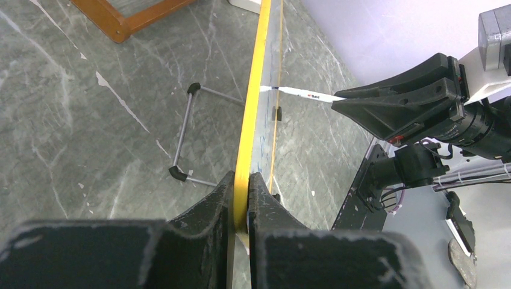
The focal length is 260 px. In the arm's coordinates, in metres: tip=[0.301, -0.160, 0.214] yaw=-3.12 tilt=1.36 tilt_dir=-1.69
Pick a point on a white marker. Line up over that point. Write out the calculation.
White marker: pixel (318, 96)
Going straight down, the gripper lands at: (149, 220)
Offset right in the picture ≈ 0.144 m
Offset up in the picture ≈ 0.150 m
Picture right, in the arm's axes = (cos(yaw), sin(yaw)) = (cos(-3.12), sin(-3.12)) = (-1.000, -0.022)
Picture up, in the arm's axes = (-sin(yaw), cos(yaw)) = (0.022, -1.000)
Move = offset right × picture right + offset up × picture up = 0.144 × (-1.000, -0.022) + 0.150 × (0.022, -1.000) = (-0.141, -0.153) m
New position = tip + move = (0.301, -0.160) + (-0.141, -0.153) = (0.160, -0.313) m
Length of the move = √((-0.141)² + (-0.153)²) = 0.208 m
Lined up before the move (within 0.02 m)? 0.208 ≥ 0.02, so no
